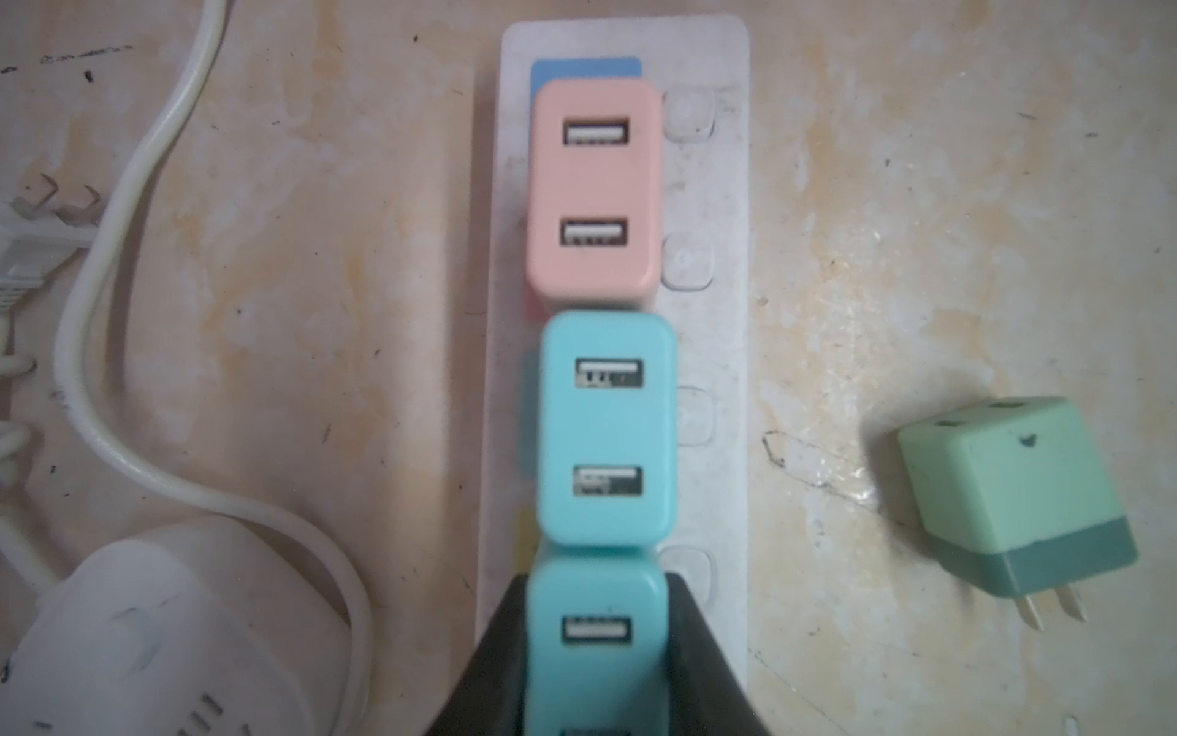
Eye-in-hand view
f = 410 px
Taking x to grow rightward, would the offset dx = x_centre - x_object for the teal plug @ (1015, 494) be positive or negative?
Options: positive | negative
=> negative
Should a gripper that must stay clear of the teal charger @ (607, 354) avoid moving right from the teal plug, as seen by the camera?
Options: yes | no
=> no
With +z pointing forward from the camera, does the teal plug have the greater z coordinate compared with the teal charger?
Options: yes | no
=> yes
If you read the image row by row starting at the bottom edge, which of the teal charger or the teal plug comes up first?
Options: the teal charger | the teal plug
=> the teal plug
